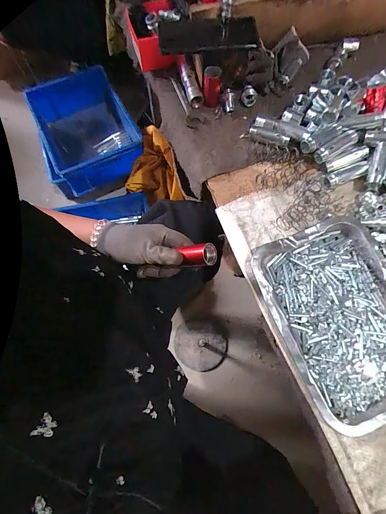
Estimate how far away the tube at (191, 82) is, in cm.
50.1
